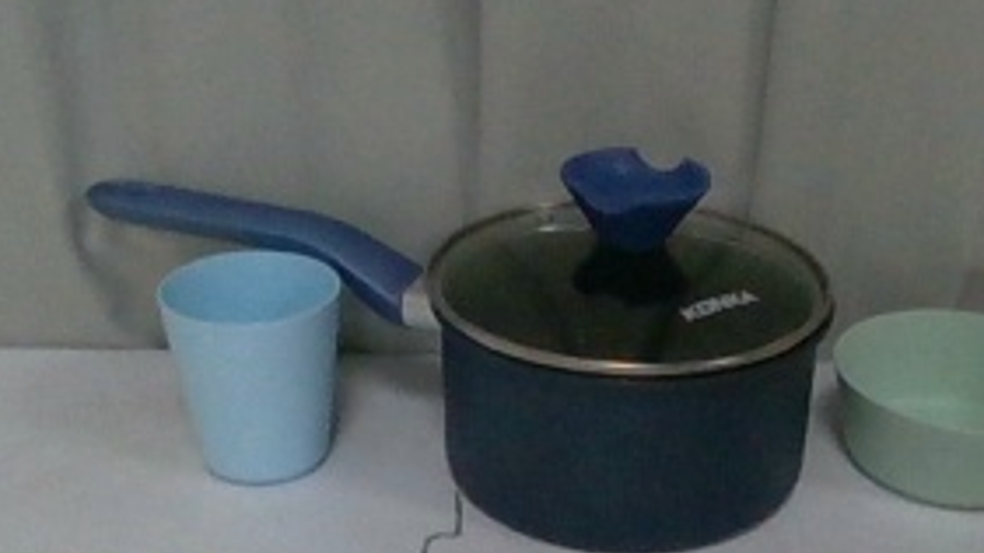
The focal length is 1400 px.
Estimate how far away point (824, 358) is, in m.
0.701
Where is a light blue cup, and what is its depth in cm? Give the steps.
Position in the image: (246, 313)
Edge pixels: (248, 253), (248, 481)
Size in pixels = 481 - 253 = 228 px
Real size ≈ 10.0 cm
Distance from the camera = focal length × real size / size in pixels = 1400 × 10.0 / 228 = 61.4 cm
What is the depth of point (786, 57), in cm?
60.4
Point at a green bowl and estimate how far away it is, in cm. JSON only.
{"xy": [926, 432], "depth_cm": 58.7}
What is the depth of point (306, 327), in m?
0.575
